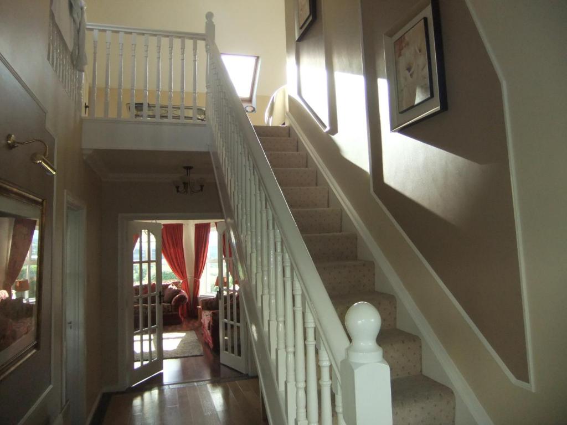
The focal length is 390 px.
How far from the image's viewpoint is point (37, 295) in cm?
199

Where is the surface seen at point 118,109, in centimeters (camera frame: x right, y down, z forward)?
(-143, -89, 339)

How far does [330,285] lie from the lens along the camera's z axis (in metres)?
2.33

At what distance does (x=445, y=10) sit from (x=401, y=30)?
342 mm

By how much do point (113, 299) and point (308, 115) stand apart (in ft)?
10.3

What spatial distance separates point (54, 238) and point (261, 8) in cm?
509

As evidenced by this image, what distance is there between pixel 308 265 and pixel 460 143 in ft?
3.19

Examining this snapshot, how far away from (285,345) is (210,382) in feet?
12.9

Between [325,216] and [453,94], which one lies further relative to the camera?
[325,216]

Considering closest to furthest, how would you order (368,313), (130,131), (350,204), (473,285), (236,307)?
1. (368,313)
2. (473,285)
3. (350,204)
4. (130,131)
5. (236,307)

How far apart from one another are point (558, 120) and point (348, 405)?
113 centimetres

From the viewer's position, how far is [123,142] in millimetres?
3447

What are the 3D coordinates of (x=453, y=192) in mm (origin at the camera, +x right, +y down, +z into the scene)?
(769, -89, 1777)

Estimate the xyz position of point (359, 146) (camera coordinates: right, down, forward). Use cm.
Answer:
(52, -45, 268)

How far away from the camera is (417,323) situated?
1.99m

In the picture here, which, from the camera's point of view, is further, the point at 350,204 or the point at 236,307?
the point at 236,307

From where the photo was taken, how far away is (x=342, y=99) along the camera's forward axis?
2967 mm

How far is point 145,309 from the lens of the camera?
5.26 m

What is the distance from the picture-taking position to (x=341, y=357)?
100 centimetres

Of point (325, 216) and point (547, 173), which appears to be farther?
point (325, 216)

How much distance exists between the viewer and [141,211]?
15.9 feet

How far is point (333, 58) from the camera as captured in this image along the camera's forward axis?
313 cm

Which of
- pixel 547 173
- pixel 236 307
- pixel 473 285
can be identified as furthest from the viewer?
pixel 236 307
